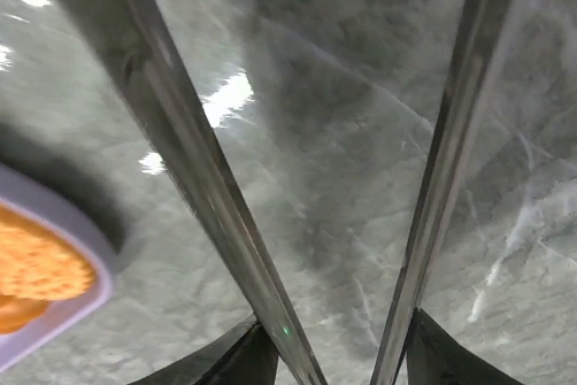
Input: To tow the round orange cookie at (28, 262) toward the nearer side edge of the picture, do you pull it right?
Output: no
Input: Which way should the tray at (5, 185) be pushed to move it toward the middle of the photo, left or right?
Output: right
